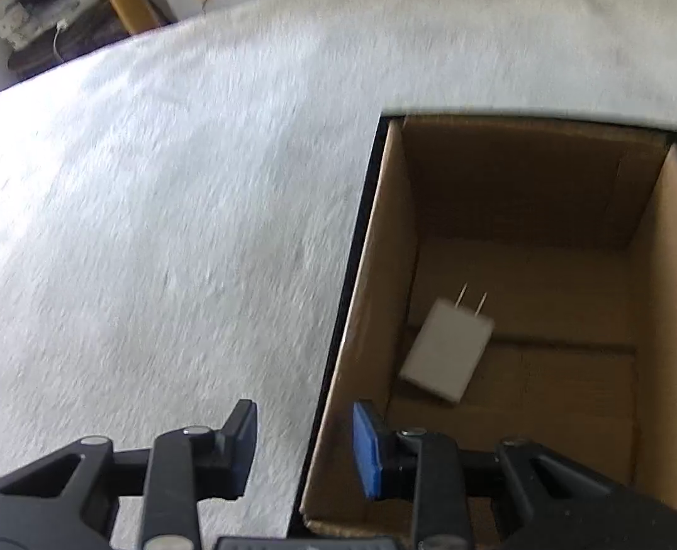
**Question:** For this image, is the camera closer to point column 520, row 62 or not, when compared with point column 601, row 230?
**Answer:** no

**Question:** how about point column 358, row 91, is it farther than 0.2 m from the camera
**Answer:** yes

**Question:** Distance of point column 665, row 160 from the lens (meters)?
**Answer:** 0.194

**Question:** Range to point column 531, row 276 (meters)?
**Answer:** 0.266

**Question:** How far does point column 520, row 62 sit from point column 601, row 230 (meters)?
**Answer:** 0.253

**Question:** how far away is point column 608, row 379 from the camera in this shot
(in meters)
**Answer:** 0.224

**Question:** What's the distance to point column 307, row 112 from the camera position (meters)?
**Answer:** 0.431

